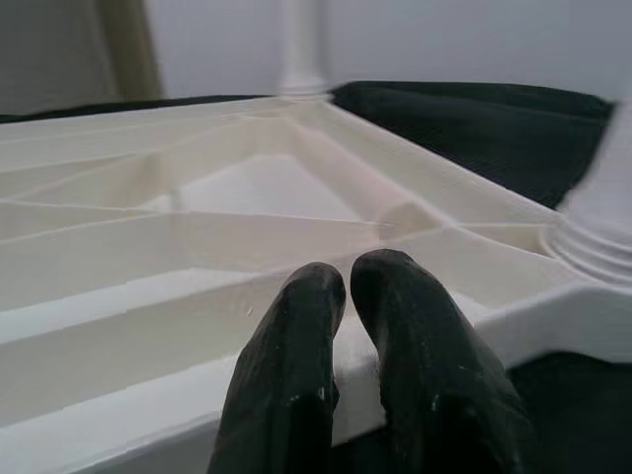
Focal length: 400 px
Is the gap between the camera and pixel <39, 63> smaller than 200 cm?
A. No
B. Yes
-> B. Yes
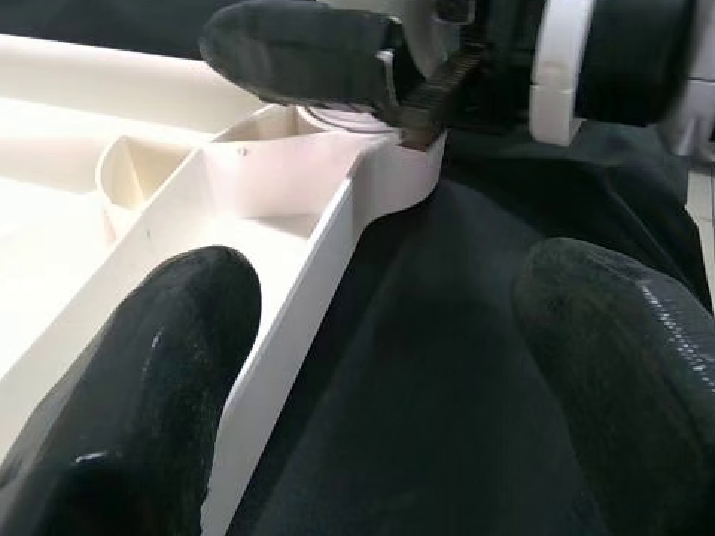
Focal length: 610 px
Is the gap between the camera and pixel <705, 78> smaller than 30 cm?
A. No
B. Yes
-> B. Yes
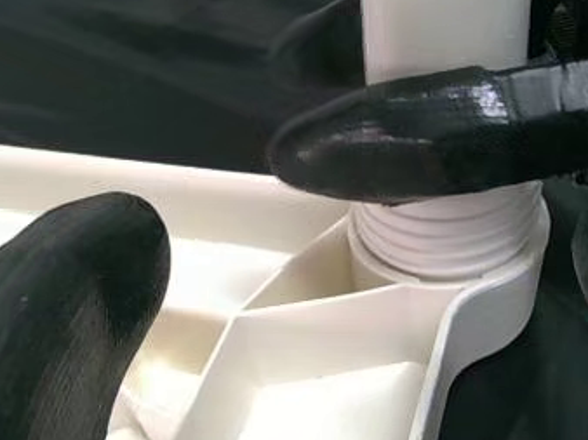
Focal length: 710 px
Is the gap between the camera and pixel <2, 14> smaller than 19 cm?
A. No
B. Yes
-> A. No
